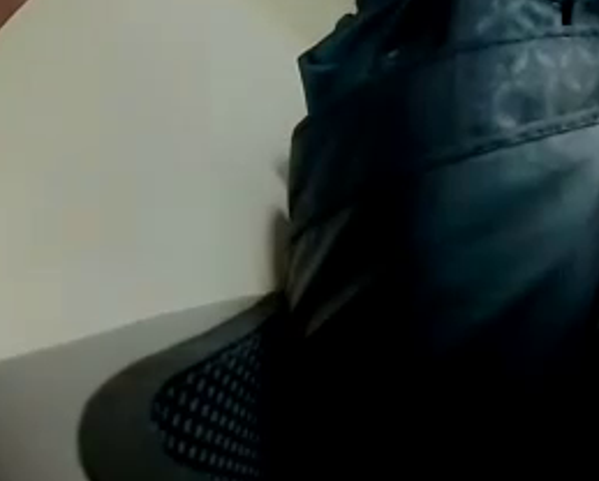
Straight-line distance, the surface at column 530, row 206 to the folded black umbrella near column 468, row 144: 2.0cm.
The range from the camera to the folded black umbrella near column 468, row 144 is 6.5cm.
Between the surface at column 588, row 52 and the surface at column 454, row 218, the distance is 5.1cm.
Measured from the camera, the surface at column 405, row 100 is 6.9cm away.
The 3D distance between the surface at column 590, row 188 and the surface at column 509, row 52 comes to 3.7cm.
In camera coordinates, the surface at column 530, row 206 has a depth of 6.4cm.
